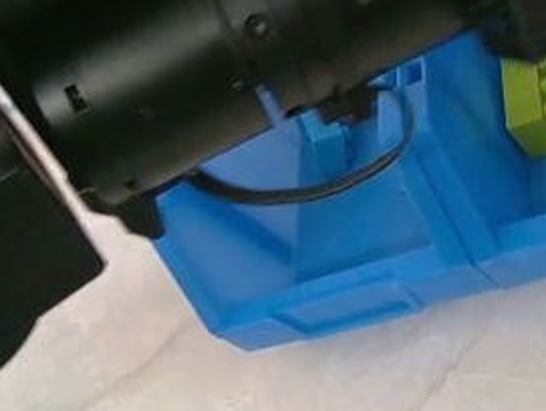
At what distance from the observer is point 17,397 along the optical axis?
1.980 ft

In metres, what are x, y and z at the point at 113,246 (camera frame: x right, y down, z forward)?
(-0.121, 0.031, 0.618)

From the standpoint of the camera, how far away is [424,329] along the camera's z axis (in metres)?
0.410

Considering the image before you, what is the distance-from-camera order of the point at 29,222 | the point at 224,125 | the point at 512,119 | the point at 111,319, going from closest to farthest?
the point at 29,222 → the point at 224,125 → the point at 512,119 → the point at 111,319

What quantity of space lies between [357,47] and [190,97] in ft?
0.137

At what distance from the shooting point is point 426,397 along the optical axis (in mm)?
390

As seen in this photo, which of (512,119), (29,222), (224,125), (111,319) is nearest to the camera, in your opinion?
(29,222)

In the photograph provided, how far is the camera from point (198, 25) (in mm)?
180

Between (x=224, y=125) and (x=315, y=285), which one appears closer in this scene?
(x=224, y=125)

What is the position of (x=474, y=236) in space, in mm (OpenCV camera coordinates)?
(87, 13, 337)

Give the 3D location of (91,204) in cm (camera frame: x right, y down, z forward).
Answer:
(-4.4, 0.0, 19.8)

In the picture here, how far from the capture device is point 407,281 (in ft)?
1.191

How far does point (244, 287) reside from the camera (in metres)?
0.442

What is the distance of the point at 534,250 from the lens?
0.331 metres

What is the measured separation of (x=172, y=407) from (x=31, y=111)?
34.5 centimetres

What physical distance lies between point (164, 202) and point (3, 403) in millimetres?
290

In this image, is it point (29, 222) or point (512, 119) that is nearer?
point (29, 222)

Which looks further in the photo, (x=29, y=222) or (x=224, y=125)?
(x=224, y=125)

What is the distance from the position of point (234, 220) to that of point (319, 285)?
79 millimetres

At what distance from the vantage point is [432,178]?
0.330 metres

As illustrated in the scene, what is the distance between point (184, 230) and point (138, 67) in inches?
9.42

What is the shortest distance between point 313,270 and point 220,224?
0.067 metres

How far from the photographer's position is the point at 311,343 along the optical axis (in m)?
0.453
